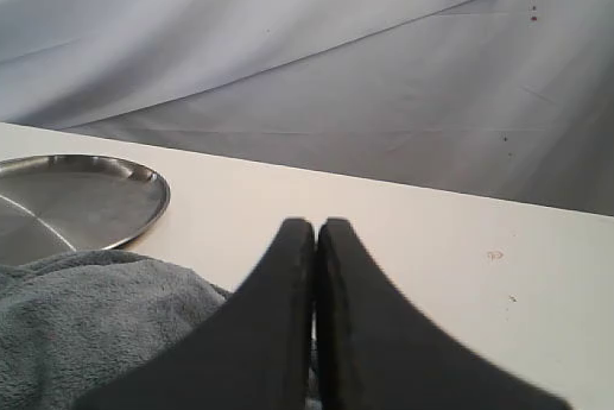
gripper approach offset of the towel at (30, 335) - 14.1 centimeters.
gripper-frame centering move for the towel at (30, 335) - Left 13.8 centimeters, down 12.7 centimeters.
